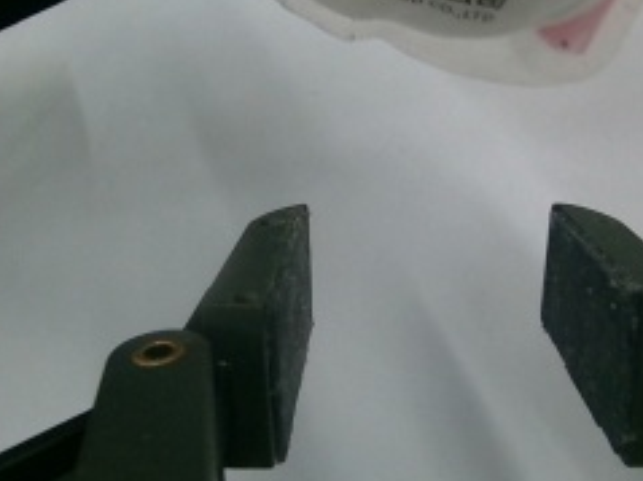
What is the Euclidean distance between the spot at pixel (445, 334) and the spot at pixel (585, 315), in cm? I get 9.3 cm.
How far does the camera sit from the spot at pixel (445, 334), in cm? Around 17.7 cm.
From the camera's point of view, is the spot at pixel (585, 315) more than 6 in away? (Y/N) N
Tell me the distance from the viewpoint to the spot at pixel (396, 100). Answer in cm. 24.1 cm from the camera.
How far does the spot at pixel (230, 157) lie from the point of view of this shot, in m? About 0.255 m.
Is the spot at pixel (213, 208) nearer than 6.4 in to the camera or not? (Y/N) N
